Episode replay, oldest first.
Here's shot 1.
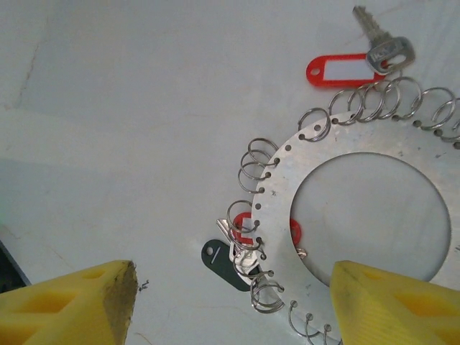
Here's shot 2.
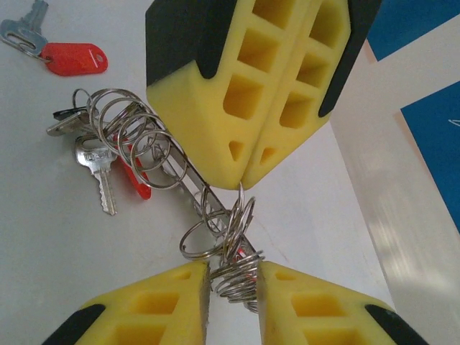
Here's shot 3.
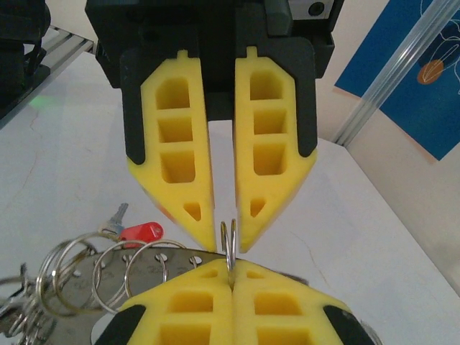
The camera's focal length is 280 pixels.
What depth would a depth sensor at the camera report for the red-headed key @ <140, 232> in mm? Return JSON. {"answer_mm": 294}
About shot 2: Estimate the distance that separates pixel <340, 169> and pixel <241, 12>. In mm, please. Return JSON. {"answer_mm": 530}
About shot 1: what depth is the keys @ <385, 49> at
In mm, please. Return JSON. {"answer_mm": 173}
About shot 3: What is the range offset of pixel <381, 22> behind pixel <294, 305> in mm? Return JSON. {"answer_mm": 609}
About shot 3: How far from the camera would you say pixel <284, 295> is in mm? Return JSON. {"answer_mm": 71}
